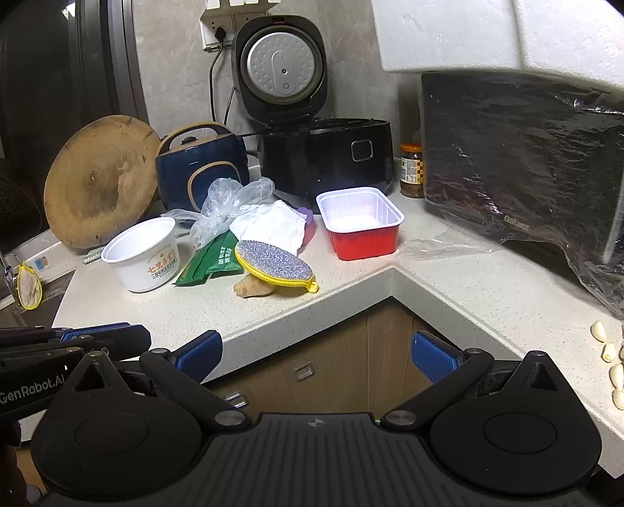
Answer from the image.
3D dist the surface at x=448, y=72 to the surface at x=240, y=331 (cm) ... 46.8
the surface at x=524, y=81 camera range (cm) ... 22.8
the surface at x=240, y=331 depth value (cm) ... 33.8
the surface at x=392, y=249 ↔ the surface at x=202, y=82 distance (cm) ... 68.7
